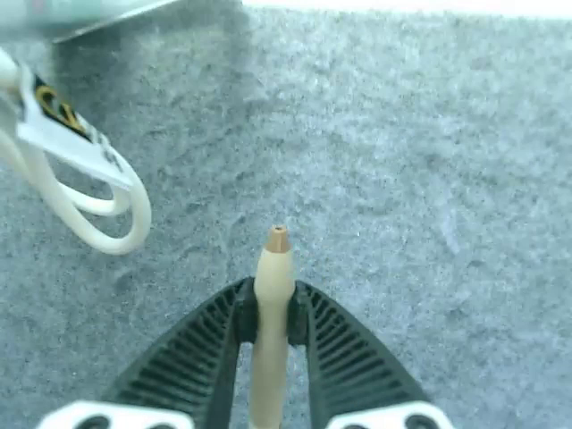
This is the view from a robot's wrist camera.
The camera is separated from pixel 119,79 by 22 centimetres.
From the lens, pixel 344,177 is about 19 centimetres away.
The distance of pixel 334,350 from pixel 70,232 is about 18 centimetres.
